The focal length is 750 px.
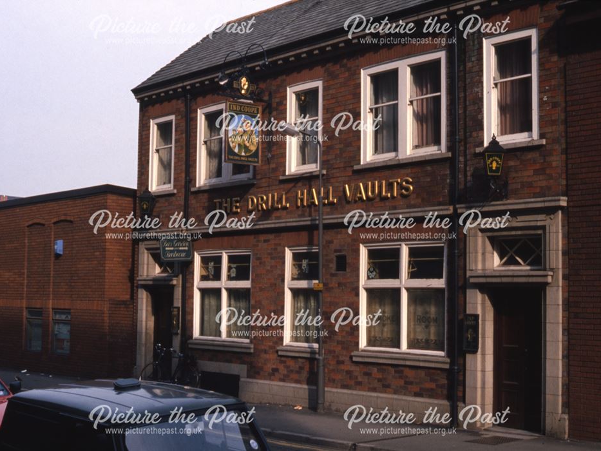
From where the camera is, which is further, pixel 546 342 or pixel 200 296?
pixel 200 296

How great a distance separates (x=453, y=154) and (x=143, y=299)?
11186mm

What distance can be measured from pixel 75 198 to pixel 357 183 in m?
11.3

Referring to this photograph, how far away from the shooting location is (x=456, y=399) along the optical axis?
45.4 ft

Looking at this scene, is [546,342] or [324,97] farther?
[324,97]

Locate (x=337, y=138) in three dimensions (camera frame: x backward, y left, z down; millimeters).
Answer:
(-16782, -834, -1933)

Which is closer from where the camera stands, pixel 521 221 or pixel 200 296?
pixel 521 221

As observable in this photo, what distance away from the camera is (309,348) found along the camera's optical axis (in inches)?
669

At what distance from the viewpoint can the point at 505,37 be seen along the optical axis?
13.9 meters

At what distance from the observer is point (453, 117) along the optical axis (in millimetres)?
14603

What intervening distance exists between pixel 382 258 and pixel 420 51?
171 inches

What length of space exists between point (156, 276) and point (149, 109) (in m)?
4.99

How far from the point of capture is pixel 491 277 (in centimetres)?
1360

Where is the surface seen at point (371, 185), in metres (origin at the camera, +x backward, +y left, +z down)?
(-15.92, -1.50, -0.84)

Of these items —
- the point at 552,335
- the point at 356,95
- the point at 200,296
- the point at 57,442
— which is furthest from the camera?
the point at 200,296

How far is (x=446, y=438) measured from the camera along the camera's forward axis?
12845 mm

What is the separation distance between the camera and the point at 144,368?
2047cm

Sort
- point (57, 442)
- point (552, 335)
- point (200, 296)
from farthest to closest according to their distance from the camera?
point (200, 296)
point (552, 335)
point (57, 442)

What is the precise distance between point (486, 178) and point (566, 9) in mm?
3225

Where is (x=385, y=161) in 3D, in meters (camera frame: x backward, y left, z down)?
(-15.65, -1.77, -1.33)

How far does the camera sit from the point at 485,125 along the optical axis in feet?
46.2

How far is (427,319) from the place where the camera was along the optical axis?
48.8ft

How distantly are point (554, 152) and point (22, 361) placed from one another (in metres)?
19.7
